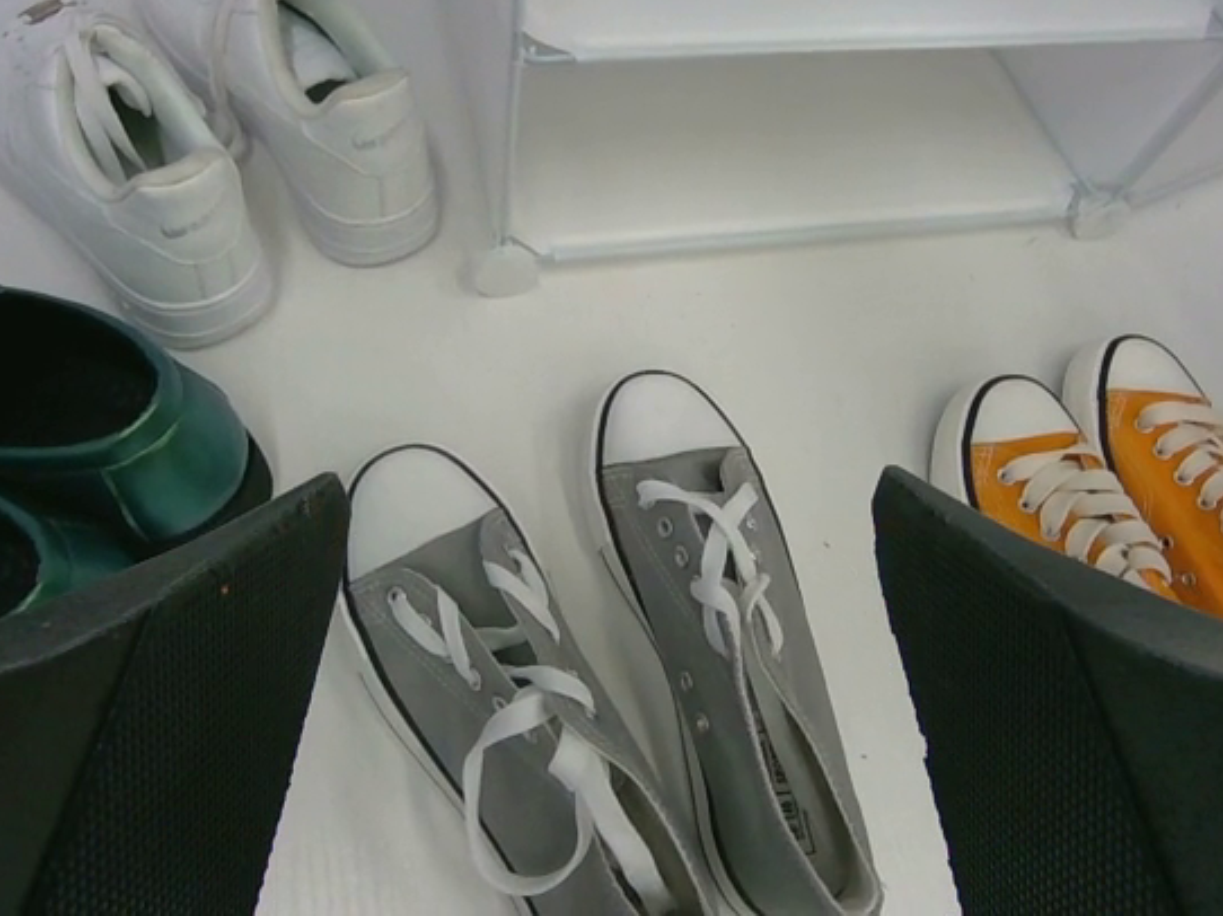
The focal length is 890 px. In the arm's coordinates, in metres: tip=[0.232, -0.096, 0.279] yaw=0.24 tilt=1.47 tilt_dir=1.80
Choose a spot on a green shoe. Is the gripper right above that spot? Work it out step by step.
Green shoe: pixel (16, 391)
Spot straight below the gripper: (530, 741)
Offset right in the picture ≈ -0.239 m
Offset up in the picture ≈ 0.149 m
Picture right, in the arm's axes = (cos(yaw), sin(yaw)) = (cos(0.24), sin(0.24)) = (0.971, 0.238)
Picture up, in the arm's axes = (-sin(yaw), cos(yaw)) = (-0.238, 0.971)
Move = offset right × picture right + offset up × picture up = -0.239 × (0.971, 0.238) + 0.149 × (-0.238, 0.971) = (-0.268, 0.088) m
Goal = tip + move = (0.232, -0.096) + (-0.268, 0.088) = (-0.036, -0.008) m
Distance to move = √((-0.268)² + 0.088²) = 0.282 m
Lined up (within 0.02 m)? 0.282 ≥ 0.02, so no
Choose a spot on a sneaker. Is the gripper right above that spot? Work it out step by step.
Sneaker: pixel (256, 30)
Spot straight below the gripper: (530, 741)
Offset right in the picture ≈ -0.160 m
Offset up in the picture ≈ 0.328 m
Picture right, in the arm's axes = (cos(yaw), sin(yaw)) = (cos(0.24), sin(0.24)) = (0.971, 0.238)
Picture up, in the arm's axes = (-sin(yaw), cos(yaw)) = (-0.238, 0.971)
Move = offset right × picture right + offset up × picture up = -0.160 × (0.971, 0.238) + 0.328 × (-0.238, 0.971) = (-0.233, 0.280) m
Goal = tip + move = (0.232, -0.096) + (-0.233, 0.280) = (-0.001, 0.184) m
Distance to move = √((-0.233)² + 0.280²) = 0.364 m
Lined up (within 0.02 m)? 0.364 ≥ 0.02, so no
